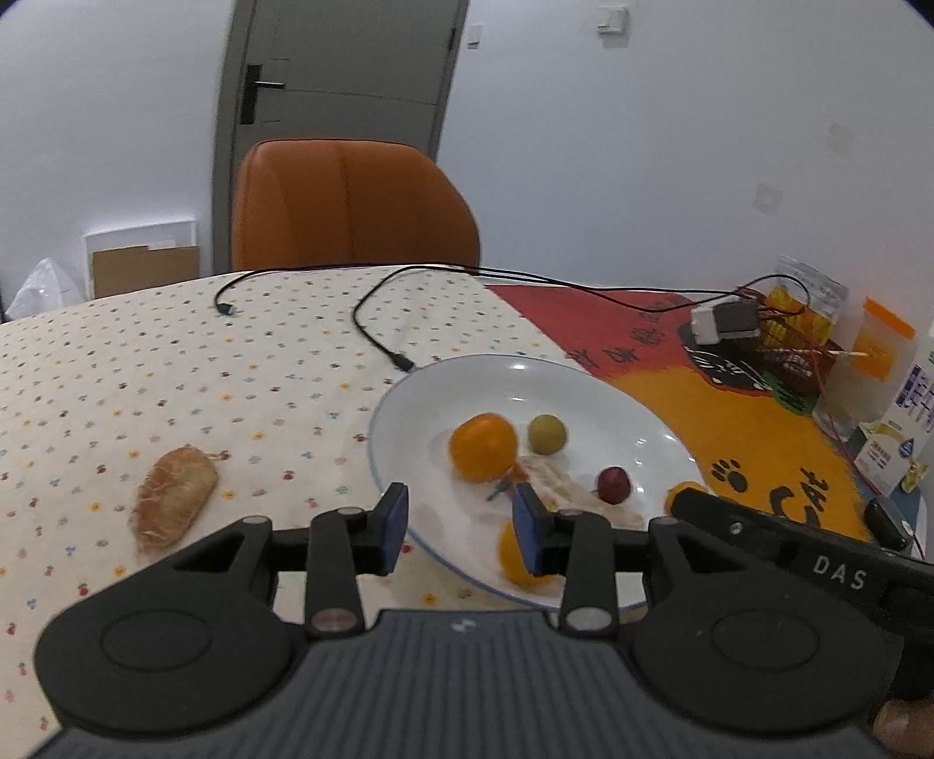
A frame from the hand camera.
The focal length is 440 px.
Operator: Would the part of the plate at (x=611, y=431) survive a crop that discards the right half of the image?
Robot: no
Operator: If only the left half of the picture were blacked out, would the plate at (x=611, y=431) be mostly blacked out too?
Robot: no
